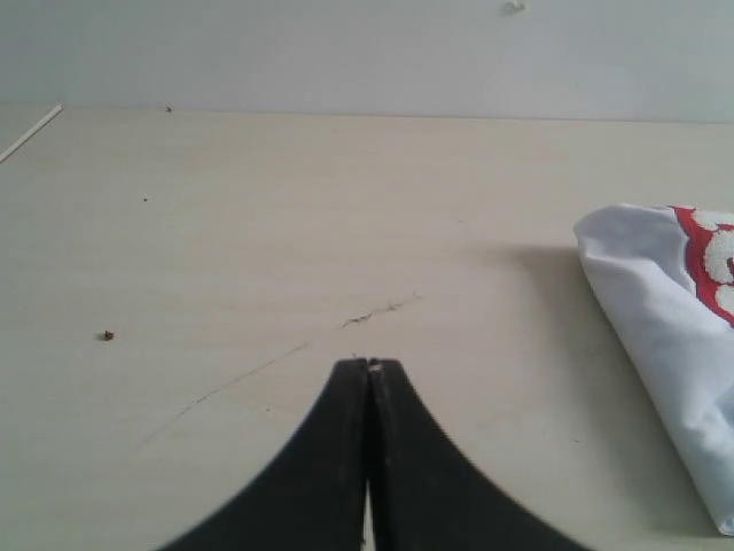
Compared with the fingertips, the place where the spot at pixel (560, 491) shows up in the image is lower.
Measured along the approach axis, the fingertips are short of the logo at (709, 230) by 27.2 centimeters.
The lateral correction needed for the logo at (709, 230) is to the right.
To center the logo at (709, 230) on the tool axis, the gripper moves 23.6 centimeters to the right and 5.3 centimeters down.
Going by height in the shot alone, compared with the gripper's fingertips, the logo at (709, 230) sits higher.
